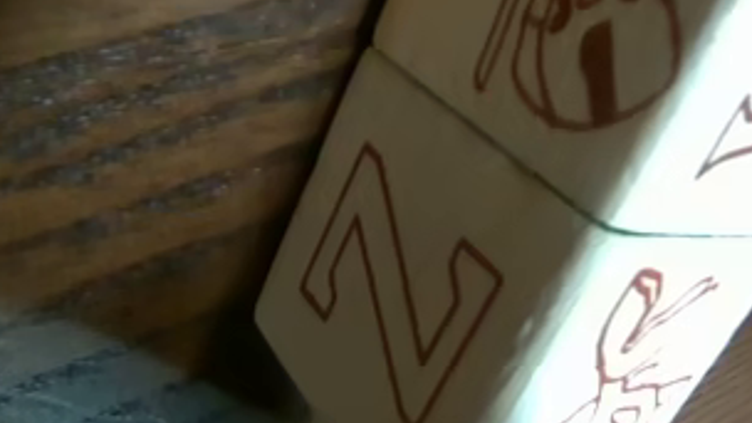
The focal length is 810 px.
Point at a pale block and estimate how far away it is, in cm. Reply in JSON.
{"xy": [498, 335], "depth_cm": 5.9}
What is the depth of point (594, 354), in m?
0.061
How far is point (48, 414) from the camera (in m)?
0.073
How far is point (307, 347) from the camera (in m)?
0.074
